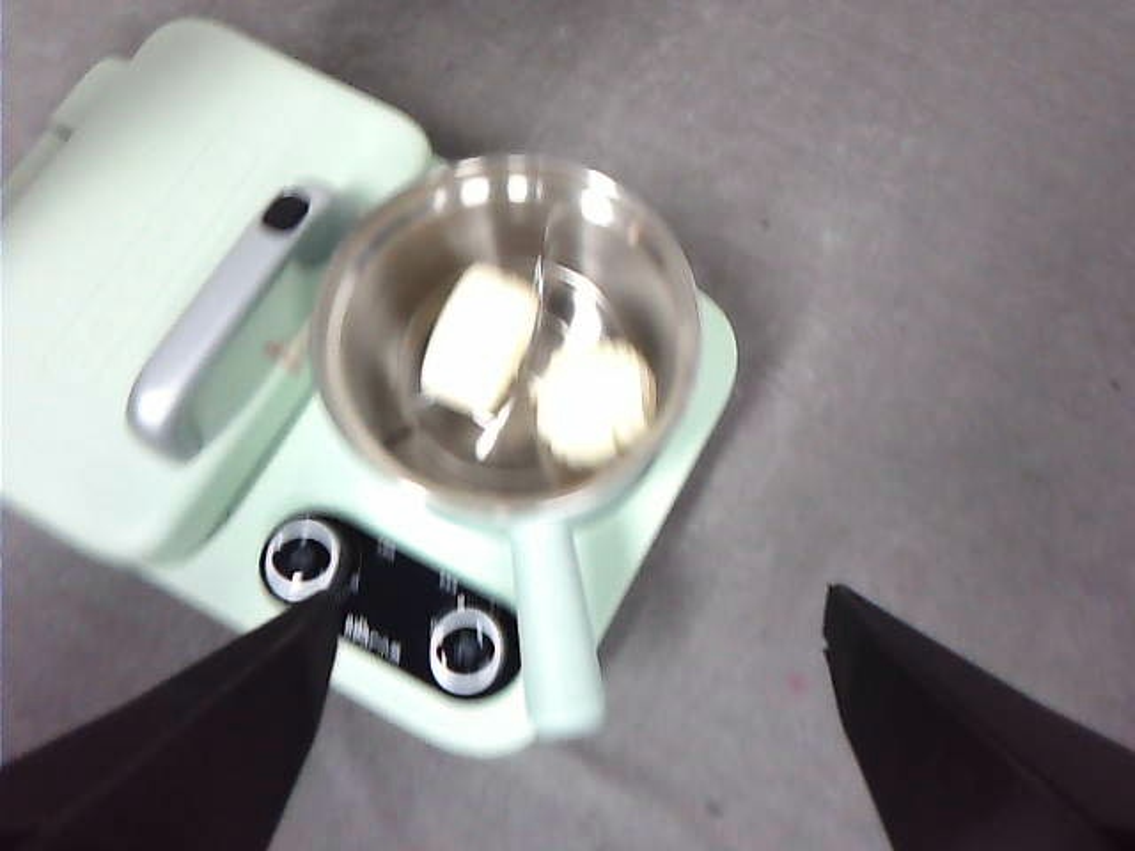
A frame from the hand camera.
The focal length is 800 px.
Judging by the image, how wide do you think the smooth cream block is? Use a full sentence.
Measured across, the smooth cream block comes to 3.9 centimetres.
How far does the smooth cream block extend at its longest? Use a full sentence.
Measured along its longest side, the smooth cream block is about 6.2 centimetres.
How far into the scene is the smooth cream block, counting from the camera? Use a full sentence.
Along the camera's viewing axis, the smooth cream block is 33.1 centimetres out.
